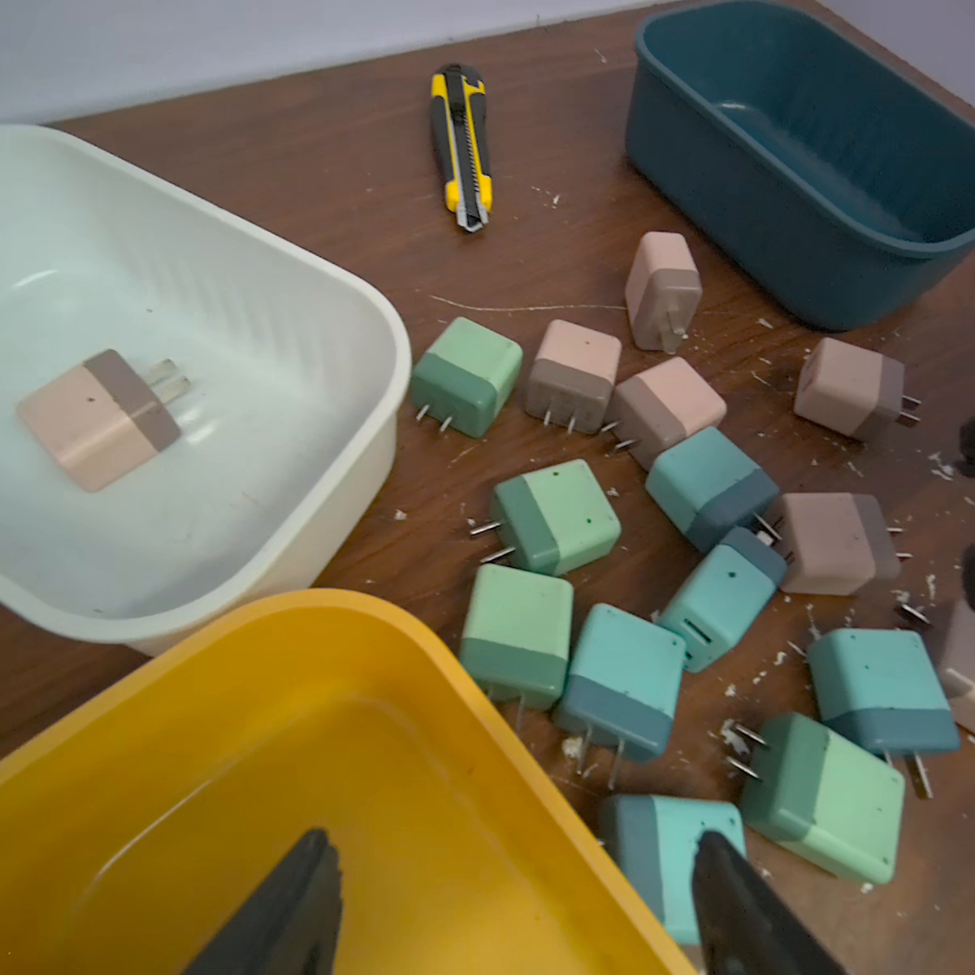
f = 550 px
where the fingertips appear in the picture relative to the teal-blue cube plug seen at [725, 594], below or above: Below.
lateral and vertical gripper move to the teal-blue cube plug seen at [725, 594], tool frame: Right: 85 mm and down: 29 mm.
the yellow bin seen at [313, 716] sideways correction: Left: 74 mm.
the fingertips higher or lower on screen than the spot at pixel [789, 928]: Higher.
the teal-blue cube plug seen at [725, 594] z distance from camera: 212 mm.
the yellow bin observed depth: 210 mm.
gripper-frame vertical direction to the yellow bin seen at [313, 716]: Down.
